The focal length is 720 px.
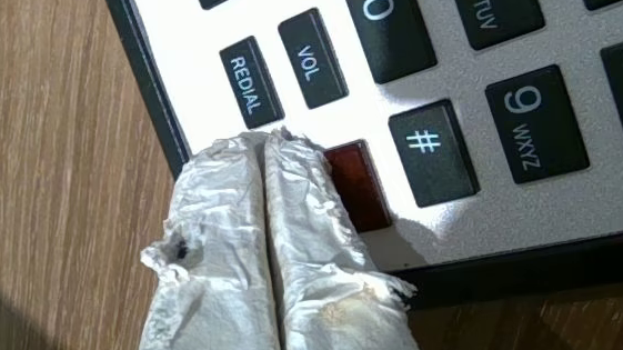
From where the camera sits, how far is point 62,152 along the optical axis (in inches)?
6.80

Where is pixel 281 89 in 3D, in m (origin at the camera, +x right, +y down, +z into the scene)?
(-0.006, -0.014, 0.122)

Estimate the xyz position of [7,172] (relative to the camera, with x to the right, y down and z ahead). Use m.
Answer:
(-0.081, -0.001, 0.181)

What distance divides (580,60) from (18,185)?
0.455 ft

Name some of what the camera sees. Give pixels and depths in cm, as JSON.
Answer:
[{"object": "pale keypad", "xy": [593, 23], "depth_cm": 9.9}]

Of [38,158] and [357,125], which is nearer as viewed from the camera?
[357,125]

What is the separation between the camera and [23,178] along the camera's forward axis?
0.180 m

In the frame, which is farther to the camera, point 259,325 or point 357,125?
point 357,125

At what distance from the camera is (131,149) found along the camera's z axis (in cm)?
16.4

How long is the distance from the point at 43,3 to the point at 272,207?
0.314 ft

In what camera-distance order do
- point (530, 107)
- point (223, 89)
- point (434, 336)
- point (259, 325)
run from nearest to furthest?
point (259, 325) < point (530, 107) < point (223, 89) < point (434, 336)

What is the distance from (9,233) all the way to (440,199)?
12.4cm

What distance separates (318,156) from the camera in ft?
0.393

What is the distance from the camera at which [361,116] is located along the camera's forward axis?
0.382ft

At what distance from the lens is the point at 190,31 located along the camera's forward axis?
0.415 ft

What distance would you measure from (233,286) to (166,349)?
0.012 meters

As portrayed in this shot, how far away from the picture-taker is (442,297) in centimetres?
12.1

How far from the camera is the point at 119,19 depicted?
0.133 m
